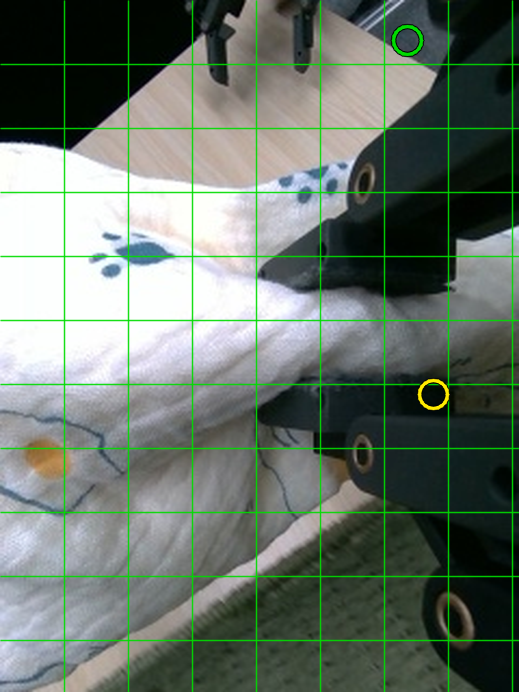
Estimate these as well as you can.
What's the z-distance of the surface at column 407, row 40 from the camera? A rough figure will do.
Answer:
146 centimeters
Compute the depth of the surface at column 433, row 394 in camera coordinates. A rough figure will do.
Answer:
8 centimeters
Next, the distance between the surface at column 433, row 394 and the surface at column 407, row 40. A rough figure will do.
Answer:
170 centimeters
